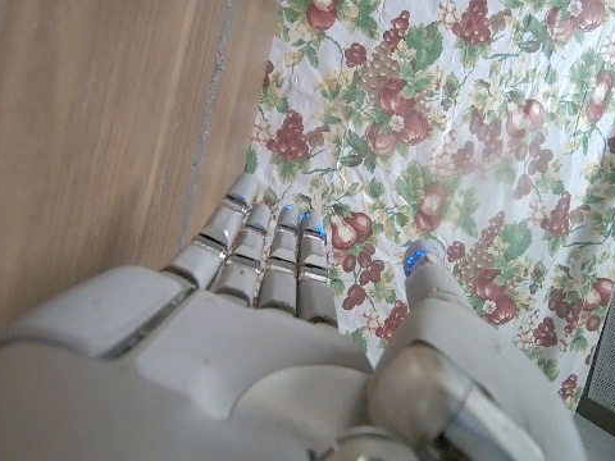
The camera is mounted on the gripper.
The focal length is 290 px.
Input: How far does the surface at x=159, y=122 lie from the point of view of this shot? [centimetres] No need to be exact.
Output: 21 cm
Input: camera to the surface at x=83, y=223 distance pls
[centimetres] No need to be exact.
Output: 15 cm
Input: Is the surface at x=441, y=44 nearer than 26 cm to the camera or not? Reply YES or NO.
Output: NO
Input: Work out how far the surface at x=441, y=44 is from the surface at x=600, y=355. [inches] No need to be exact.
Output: 55 in
